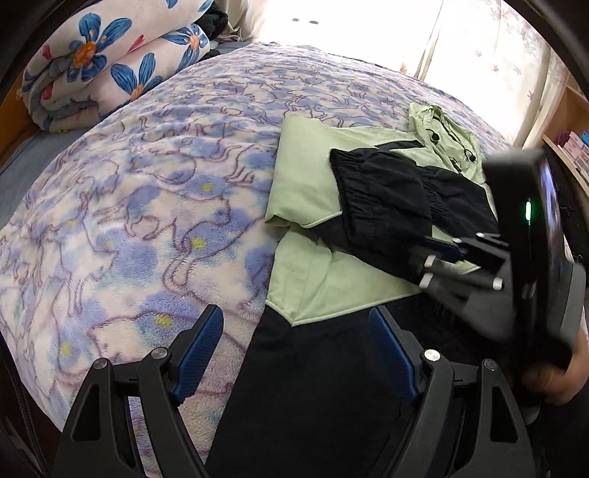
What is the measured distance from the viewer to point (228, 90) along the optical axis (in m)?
0.400

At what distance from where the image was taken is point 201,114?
0.325 metres

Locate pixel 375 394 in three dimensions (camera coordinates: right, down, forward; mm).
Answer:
(53, 94, 118)

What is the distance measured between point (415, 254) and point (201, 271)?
174mm

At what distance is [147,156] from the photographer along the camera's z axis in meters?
0.245

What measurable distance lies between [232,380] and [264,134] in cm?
31.5

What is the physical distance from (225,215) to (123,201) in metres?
0.128

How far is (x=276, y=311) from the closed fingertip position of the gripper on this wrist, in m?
0.019

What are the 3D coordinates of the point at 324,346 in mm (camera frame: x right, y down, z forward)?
(20, 62, 136)

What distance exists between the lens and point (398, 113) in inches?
17.43

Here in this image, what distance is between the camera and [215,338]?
0.103 metres

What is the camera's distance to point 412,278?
0.571 feet

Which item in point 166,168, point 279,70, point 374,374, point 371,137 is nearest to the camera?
point 374,374

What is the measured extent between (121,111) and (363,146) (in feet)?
1.711

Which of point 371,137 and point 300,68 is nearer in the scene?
point 371,137

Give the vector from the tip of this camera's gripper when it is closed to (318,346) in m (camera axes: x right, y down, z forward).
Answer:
(0.016, 0.028, 0.005)

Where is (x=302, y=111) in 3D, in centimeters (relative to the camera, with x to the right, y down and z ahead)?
(1.8, -26.7, 38.0)

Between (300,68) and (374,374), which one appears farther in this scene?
(300,68)

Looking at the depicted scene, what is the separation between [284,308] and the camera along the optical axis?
0.147 m

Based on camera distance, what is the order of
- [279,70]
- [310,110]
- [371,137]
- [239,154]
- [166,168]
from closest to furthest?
[166,168] < [239,154] < [371,137] < [310,110] < [279,70]

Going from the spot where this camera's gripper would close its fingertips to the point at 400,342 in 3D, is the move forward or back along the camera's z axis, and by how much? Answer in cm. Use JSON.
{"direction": "back", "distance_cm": 5.2}

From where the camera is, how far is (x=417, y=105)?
449 millimetres

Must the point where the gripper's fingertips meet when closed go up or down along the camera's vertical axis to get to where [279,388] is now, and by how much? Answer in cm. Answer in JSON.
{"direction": "down", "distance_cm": 4.7}

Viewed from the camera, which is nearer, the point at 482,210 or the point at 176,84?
the point at 482,210

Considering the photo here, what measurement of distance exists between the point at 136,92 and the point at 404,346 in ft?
2.232

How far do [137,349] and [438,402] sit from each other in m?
0.168

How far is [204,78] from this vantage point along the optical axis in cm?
43.9
